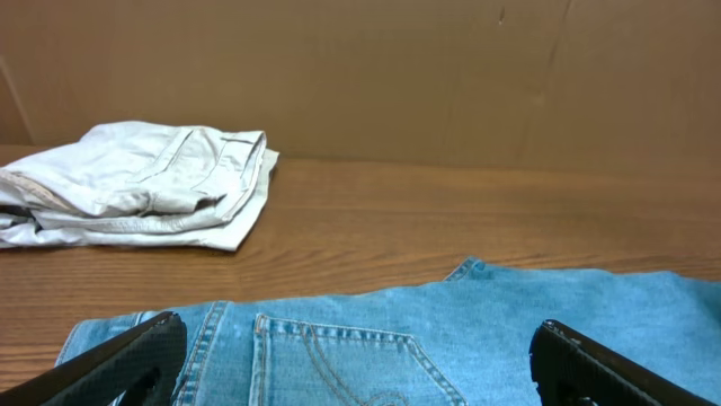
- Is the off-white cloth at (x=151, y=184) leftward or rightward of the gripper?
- Left.
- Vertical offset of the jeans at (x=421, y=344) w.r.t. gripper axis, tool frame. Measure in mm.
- 164 millimetres down.
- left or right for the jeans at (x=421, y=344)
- Right.
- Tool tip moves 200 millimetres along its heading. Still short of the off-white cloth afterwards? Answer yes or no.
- Yes.
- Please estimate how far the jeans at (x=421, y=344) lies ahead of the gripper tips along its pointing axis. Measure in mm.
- 149 millimetres.
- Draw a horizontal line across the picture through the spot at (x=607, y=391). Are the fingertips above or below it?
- Above.
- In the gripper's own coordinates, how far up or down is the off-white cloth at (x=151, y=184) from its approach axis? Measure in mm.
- 92 millimetres down.
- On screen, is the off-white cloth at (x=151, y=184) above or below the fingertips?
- Above.
